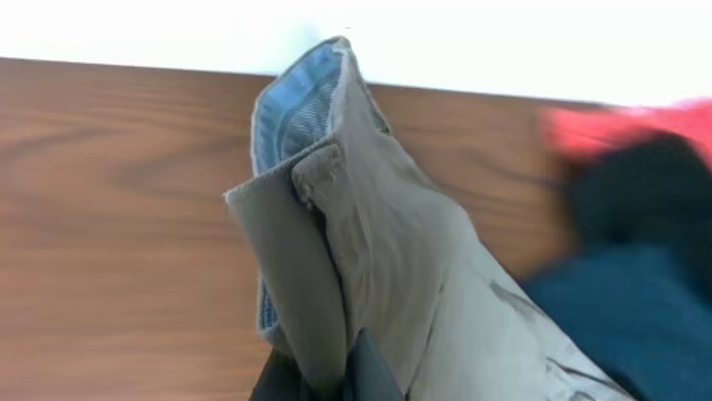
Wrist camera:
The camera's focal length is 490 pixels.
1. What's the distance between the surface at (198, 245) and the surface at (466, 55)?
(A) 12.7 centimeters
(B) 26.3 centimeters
B
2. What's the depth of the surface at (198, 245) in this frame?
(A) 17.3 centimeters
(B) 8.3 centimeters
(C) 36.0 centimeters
C
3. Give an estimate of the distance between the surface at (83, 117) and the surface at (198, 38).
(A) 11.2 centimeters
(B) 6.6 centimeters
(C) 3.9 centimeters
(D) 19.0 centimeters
A
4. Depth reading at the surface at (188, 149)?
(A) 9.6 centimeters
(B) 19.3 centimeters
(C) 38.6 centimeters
C
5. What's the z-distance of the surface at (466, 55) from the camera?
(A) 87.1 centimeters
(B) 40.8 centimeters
B
